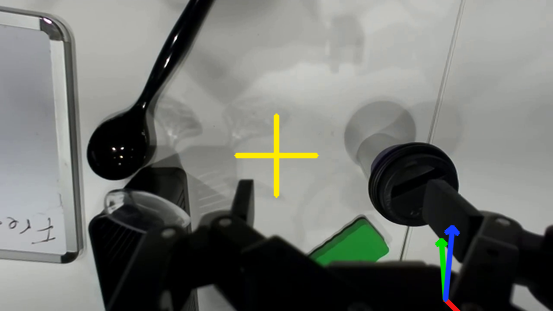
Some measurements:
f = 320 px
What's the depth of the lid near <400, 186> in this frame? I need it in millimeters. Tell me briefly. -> About 275 millimeters.
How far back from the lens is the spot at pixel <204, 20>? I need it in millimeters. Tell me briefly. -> The spot at pixel <204, 20> sits about 317 millimeters away.
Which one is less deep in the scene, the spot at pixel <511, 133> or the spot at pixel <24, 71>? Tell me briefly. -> The spot at pixel <24, 71> is closer.
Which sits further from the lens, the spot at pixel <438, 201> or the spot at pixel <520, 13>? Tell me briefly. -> the spot at pixel <520, 13>
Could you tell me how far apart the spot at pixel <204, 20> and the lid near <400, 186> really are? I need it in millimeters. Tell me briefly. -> 246 millimeters
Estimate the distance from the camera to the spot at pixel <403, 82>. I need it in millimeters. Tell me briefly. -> The depth is 349 millimeters.
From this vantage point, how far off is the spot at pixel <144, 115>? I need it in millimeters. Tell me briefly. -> 334 millimeters from the camera.
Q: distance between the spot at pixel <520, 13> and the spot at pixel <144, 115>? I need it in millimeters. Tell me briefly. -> Somewhere around 409 millimeters.
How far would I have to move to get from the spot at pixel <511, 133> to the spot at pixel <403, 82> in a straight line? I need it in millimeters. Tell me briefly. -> Close to 152 millimeters.
